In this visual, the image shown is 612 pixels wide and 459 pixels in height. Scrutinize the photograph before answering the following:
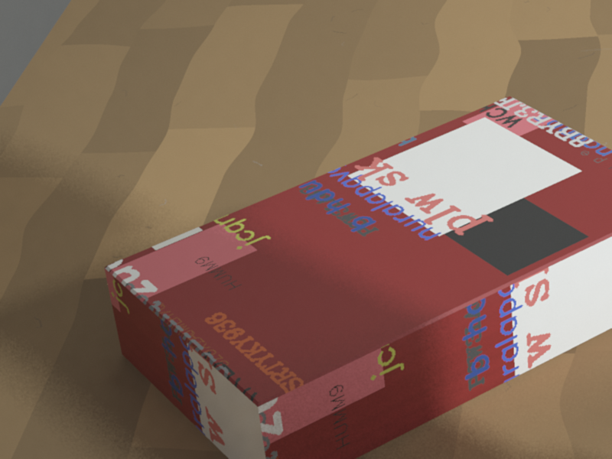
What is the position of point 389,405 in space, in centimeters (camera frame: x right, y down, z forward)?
(2.4, 5.1, 48.4)

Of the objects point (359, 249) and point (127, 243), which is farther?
point (127, 243)

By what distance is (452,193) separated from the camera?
53.9cm

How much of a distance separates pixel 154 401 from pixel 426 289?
94 mm

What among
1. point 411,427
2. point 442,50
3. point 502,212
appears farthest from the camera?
point 442,50

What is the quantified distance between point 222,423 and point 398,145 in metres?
0.132

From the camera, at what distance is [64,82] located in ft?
2.365

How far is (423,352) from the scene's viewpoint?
1.586ft

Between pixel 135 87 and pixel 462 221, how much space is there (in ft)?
0.750

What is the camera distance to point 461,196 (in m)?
0.536

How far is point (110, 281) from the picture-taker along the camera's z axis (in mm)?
525

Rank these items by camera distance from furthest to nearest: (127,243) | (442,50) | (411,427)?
(442,50) > (127,243) > (411,427)

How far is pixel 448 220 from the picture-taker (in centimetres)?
52.5

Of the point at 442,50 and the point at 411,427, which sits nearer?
the point at 411,427

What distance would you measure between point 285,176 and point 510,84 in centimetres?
10.7

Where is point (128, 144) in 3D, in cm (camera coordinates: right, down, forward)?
(-7.1, -3.4, 66.6)

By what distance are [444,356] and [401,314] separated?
0.061ft

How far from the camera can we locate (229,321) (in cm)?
49.1

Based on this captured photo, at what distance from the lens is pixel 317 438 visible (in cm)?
47.4

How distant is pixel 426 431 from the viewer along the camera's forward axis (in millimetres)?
494

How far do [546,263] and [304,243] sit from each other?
76mm

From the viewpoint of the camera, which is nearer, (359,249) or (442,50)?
(359,249)

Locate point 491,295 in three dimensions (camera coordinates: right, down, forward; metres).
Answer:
(0.054, 0.019, 0.490)
